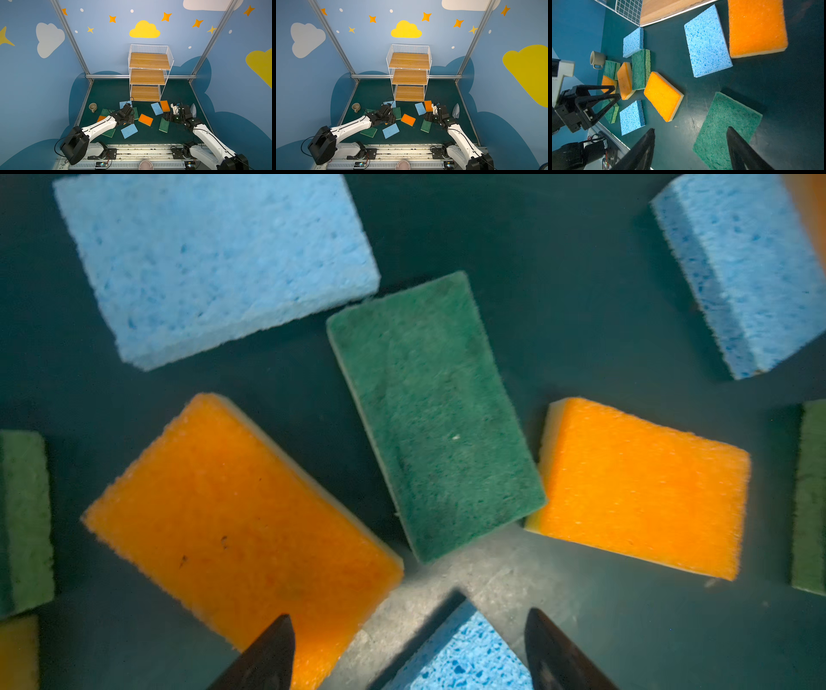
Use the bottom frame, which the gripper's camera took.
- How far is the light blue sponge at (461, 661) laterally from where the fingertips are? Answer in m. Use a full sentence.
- The off-center distance of the light blue sponge at (461, 661) from the gripper centerline is 0.025 m right.
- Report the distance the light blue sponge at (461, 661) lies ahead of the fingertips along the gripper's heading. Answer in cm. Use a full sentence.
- Counting only the direction the gripper points, the light blue sponge at (461, 661) is ahead of the jaw tips by 1.8 cm.
